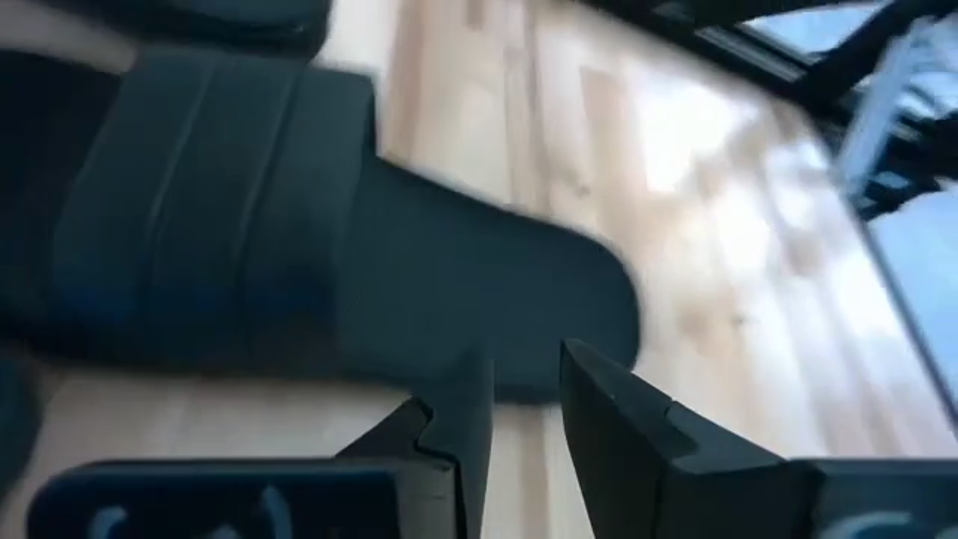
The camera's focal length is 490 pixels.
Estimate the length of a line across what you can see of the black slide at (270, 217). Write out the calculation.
Actual size: about 21.4 cm
Opposite edges: (12, 195), (604, 247)
Size in the image = sqrt((604 - 12)^2 + (247 - 195)^2) = 594 px
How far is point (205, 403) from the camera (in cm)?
15.2
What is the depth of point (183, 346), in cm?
12.8
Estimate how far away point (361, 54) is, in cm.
25.4
